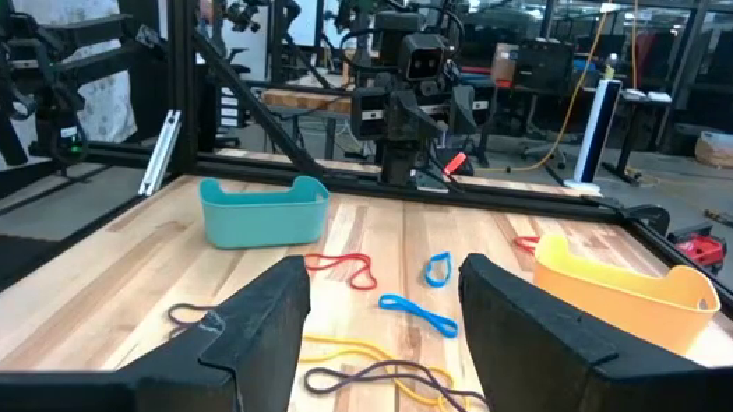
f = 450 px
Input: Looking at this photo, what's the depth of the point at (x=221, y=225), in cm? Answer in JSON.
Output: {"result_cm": 50.7}
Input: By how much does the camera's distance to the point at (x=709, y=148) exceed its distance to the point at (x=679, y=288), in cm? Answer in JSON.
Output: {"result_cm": 408.3}
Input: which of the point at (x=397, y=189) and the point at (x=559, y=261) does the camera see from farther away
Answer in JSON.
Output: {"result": "point at (x=397, y=189)"}
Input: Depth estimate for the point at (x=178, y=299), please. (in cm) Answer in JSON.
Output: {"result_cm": 42.4}
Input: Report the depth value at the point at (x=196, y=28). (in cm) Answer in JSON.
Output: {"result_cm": 67.3}
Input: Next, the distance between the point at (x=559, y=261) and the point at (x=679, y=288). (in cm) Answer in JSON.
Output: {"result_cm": 11.3}
